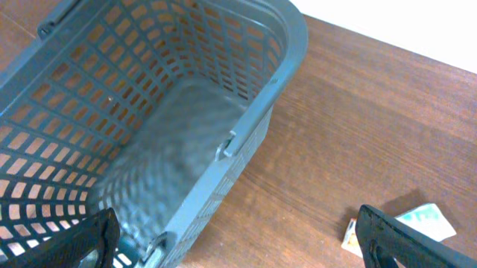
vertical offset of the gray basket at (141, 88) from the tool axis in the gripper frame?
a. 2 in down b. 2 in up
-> a.
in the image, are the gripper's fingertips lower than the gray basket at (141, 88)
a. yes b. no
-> a.
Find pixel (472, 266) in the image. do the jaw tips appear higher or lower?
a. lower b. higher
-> b.
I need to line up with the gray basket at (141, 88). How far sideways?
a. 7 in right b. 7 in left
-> b.
